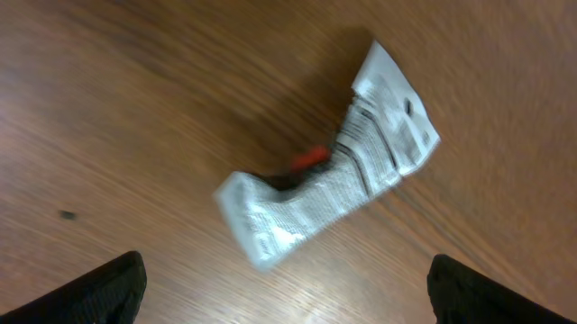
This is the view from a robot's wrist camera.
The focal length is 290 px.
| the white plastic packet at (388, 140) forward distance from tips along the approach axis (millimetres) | 75 |
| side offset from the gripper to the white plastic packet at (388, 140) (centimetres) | 5 to the right |
